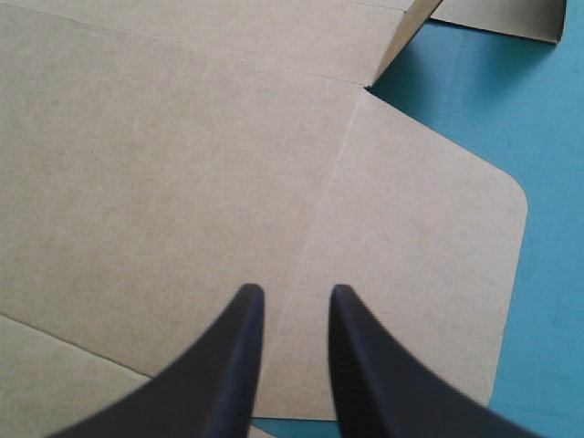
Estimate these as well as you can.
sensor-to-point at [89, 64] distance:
30.9 cm
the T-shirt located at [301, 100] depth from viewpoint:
No T-shirt in this image
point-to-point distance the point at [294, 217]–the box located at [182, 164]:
7.5 cm
